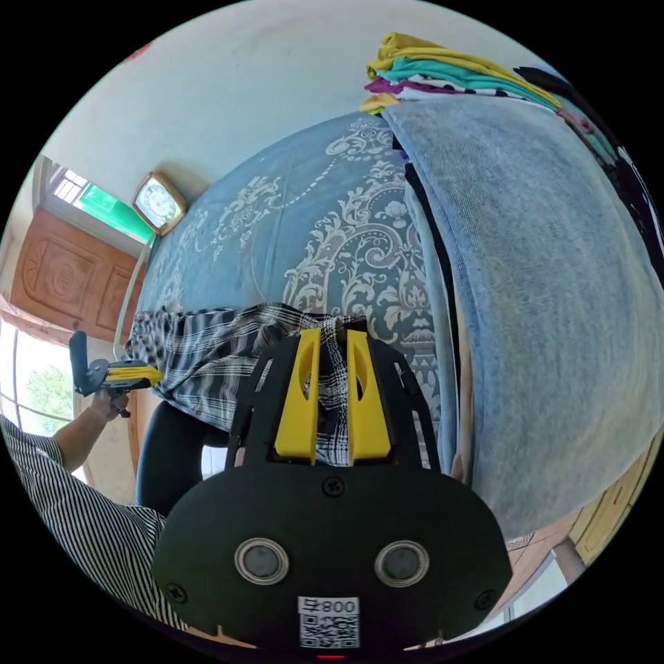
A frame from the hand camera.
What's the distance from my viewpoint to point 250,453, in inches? 2.2 inches
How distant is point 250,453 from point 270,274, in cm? 26.0 centimeters
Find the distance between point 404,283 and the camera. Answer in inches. 7.2 inches
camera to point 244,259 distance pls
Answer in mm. 309 millimeters
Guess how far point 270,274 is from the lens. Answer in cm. 26.9 centimeters
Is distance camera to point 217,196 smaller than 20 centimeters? no
